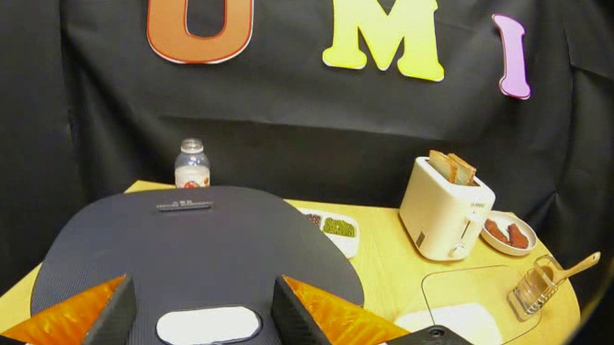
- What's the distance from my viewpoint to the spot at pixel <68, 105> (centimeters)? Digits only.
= 57.5
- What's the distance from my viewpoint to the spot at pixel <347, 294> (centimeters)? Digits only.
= 18.3
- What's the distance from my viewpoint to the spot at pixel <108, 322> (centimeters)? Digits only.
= 8.7
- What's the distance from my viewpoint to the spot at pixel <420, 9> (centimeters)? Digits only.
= 63.4
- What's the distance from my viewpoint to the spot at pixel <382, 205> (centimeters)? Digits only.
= 82.0
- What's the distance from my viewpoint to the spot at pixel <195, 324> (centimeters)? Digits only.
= 13.6
